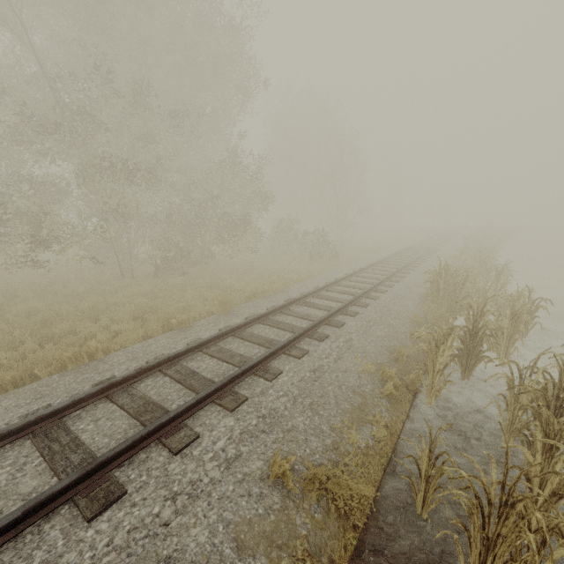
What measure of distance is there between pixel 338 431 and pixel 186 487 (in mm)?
2242

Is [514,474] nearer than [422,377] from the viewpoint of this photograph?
Yes

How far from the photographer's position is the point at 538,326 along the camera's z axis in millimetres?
9828

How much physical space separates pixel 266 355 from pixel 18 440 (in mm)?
3854

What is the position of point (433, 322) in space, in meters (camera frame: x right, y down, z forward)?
(4.66, 1.26, 8.70)

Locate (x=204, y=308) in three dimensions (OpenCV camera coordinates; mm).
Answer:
(-2777, 968, 10156)

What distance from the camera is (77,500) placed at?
3029 mm

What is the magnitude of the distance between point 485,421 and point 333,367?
9.62 ft

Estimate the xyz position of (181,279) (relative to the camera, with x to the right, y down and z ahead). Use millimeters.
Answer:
(-5002, -110, 14102)

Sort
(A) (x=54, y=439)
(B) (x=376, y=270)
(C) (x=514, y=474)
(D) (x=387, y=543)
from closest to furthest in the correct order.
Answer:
(D) (x=387, y=543), (A) (x=54, y=439), (C) (x=514, y=474), (B) (x=376, y=270)

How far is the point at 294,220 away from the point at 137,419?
19.4 meters

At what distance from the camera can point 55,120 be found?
9.82 m

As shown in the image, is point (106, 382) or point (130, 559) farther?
point (106, 382)

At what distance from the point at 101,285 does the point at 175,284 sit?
312 cm

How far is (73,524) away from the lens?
9.33 feet

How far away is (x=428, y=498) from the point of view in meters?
3.48

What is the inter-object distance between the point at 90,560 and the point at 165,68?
19537 millimetres

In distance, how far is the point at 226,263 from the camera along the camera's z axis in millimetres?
18297

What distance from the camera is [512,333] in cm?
683

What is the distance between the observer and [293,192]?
3456 centimetres

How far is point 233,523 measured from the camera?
300cm

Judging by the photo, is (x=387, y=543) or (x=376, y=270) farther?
(x=376, y=270)

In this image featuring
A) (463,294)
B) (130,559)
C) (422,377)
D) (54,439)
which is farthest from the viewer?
(463,294)
